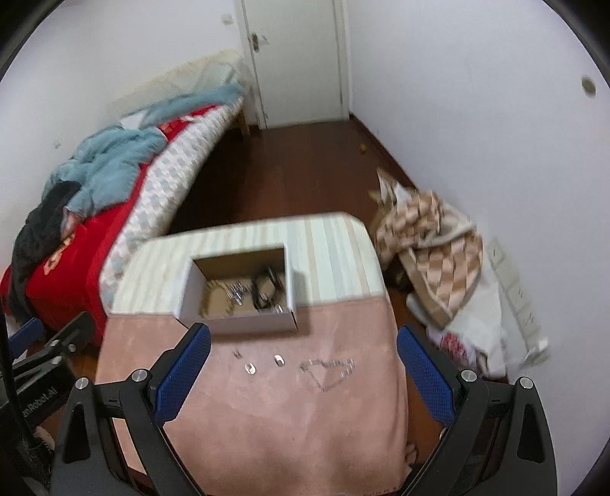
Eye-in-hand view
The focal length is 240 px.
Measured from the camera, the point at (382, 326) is 35 centimetres away.
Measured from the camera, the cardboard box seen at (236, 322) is 33 centimetres away.
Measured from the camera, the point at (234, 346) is 35 centimetres away.
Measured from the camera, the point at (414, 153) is 110 centimetres away.
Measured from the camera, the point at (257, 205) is 132 centimetres away.
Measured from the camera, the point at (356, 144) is 172 centimetres away.
